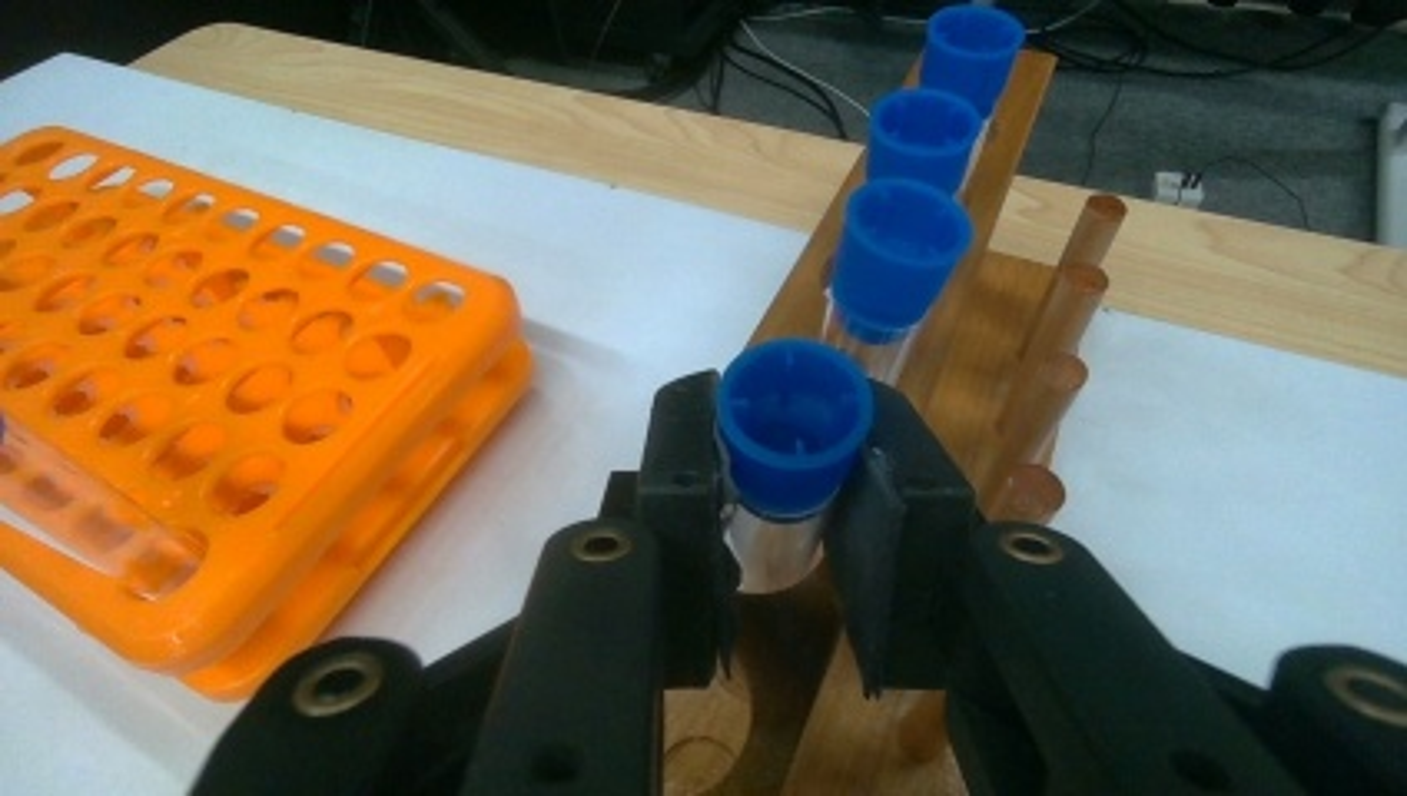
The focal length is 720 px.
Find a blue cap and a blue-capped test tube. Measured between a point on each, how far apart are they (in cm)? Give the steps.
Blue cap: pixel (794, 389), depth ≈ 8.6 cm
Blue-capped test tube: pixel (907, 233), depth ≈ 9.6 cm
Gap across the image ≈ 2.7 cm
Depth gap = 9.6 − 8.6 = 1.0 cm
Total distance = √(gap across the image² + depth gap²) = √(2.7² + 1.0²) = 2.9 cm
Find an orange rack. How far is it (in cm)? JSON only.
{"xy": [267, 369], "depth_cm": 19.5}
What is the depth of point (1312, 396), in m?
0.22
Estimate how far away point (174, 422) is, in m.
0.18
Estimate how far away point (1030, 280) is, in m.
0.24
